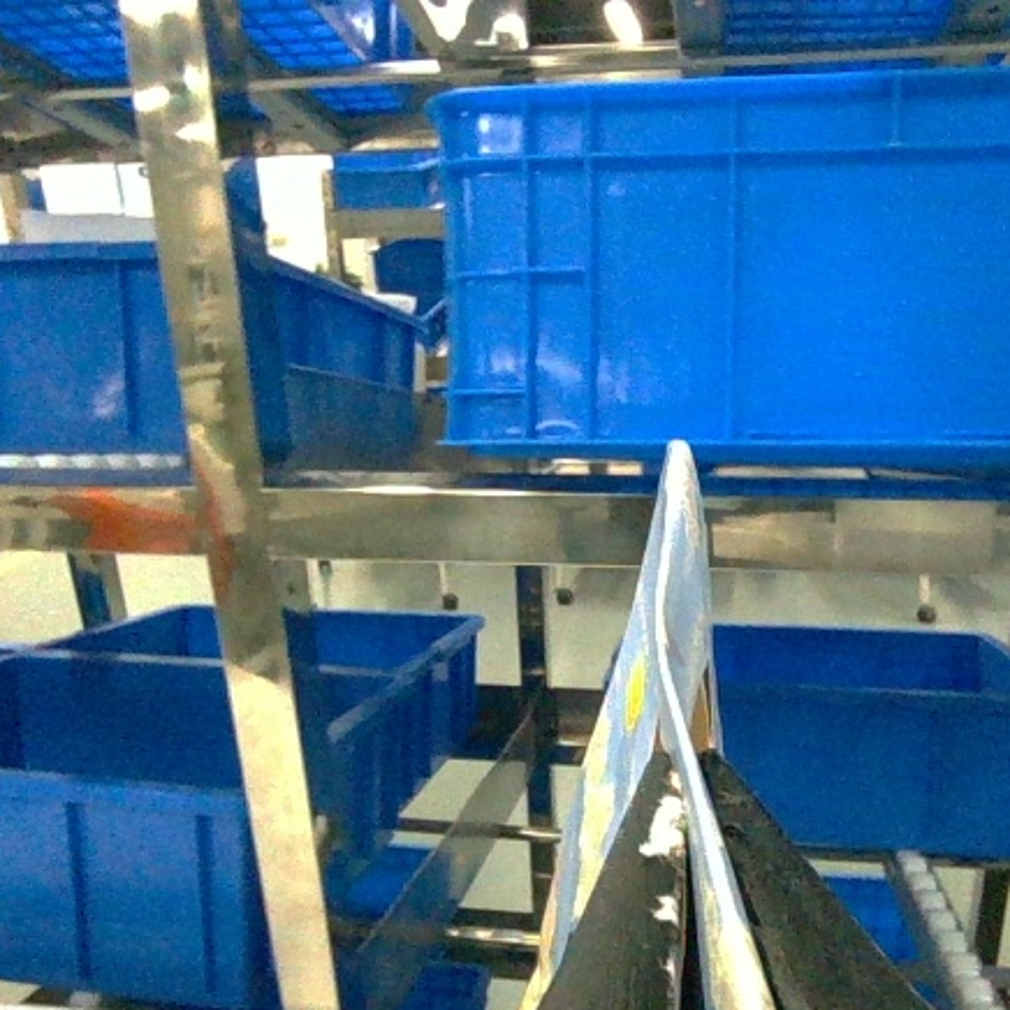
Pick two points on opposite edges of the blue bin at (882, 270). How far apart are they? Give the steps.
Physical size ≈ 17.0 cm
Edges: (873, 72), (891, 463)
Size in pixels = √((891 - 873)² + (463 - 72)²) = 391 px
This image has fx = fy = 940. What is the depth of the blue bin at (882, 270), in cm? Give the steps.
Depth = focal length × physical size / size in pixels = 940 × 17.0 / 391 = 40.9 cm
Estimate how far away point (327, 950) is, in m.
0.584
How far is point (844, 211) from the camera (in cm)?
42.0
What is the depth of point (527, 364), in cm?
44.7
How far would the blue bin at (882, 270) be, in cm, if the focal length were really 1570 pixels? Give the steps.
Depth = focal length × physical size / size in pixels = 1570 × 17.0 / 391 = 68.3 cm
